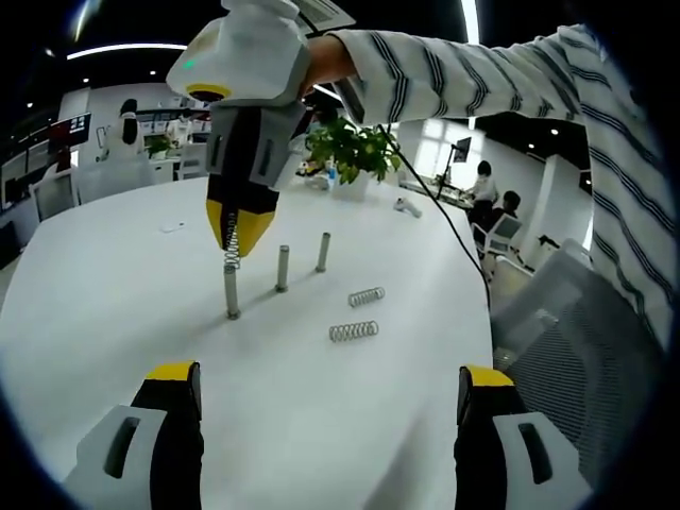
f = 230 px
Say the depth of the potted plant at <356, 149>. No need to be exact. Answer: Roughly 751 millimeters from the viewpoint.
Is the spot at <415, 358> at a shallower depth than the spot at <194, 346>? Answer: no
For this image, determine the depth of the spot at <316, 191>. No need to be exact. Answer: Looks like 918 millimeters.
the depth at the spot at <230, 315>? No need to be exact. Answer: Roughly 214 millimeters.
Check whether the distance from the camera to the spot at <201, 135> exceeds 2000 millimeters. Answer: yes
